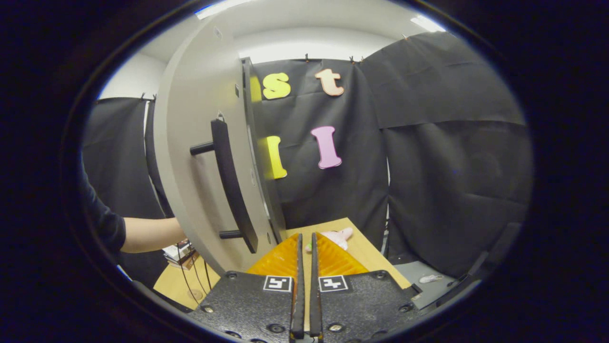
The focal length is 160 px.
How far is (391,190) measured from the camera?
1163 millimetres

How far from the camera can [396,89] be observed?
79.6 cm

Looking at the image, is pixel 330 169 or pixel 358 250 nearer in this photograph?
pixel 358 250

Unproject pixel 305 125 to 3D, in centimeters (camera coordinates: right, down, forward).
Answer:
(-0.2, -36.9, 96.4)

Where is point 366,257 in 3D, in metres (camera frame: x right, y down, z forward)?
(0.280, 0.428, 0.583)

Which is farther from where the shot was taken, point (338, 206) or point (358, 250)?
point (338, 206)

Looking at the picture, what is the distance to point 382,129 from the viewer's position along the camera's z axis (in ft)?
3.452

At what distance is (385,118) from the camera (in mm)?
987

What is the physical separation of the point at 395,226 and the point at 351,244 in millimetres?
800

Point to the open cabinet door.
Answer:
[200, 143]

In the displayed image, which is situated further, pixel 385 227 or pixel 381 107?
pixel 385 227

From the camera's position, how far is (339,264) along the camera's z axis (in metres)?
0.083

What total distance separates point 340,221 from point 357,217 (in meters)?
0.241

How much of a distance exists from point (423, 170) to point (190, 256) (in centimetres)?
156.1

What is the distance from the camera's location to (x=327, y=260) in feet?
0.295

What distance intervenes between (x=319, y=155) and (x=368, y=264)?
78.0cm

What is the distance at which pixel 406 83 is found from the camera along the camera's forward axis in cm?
70.0

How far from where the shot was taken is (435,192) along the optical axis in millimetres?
772
